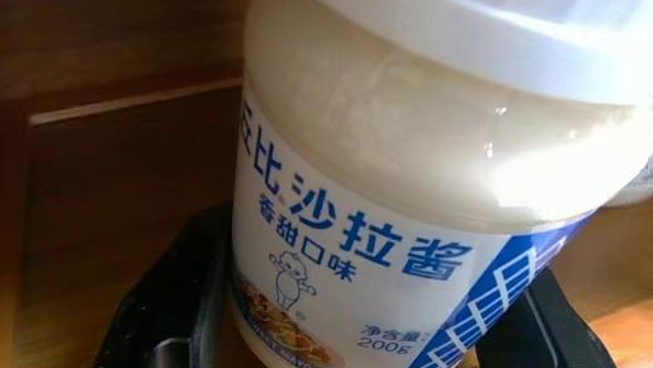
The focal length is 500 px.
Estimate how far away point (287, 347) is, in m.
0.085
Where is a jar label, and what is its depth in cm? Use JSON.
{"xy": [369, 296], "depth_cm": 6.9}
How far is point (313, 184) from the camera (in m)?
0.061
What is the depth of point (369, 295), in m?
0.069
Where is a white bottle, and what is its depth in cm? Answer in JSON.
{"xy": [457, 90], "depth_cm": 5.2}
